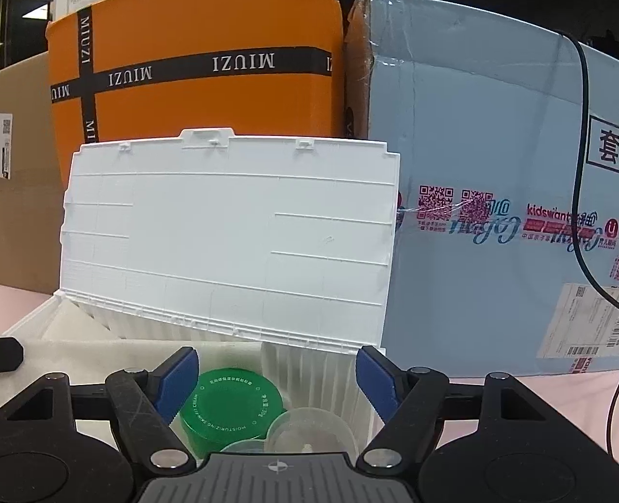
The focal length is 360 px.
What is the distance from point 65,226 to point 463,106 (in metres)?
0.272

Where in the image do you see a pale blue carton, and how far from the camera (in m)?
(505, 195), 0.221 m

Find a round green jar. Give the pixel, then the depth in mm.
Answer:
(228, 409), 152 mm

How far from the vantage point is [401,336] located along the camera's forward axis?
0.267 m

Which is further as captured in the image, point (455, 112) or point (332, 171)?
point (455, 112)

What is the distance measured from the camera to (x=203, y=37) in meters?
0.172

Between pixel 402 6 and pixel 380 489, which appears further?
pixel 402 6

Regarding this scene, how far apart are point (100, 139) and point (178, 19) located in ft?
0.330

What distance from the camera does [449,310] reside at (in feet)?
0.838

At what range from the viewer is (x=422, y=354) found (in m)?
0.274

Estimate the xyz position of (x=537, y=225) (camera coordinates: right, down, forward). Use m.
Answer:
(0.167, -0.020, 0.227)

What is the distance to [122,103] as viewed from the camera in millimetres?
198

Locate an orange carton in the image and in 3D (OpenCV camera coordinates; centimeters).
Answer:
(199, 59), at (-6.0, -11.0, 17.8)

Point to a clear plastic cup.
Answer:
[310, 433]

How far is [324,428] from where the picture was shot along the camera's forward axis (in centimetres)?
14.3

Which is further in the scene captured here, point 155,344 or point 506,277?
point 506,277

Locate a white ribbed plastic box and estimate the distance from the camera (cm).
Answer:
(233, 234), 18.5 cm

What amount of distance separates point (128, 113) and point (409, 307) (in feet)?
0.772

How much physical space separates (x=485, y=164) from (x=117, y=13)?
25.8 cm

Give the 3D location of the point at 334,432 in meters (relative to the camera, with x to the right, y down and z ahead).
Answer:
(0.012, 0.077, 0.142)

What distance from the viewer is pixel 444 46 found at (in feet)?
0.621

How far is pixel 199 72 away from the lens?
0.596 ft
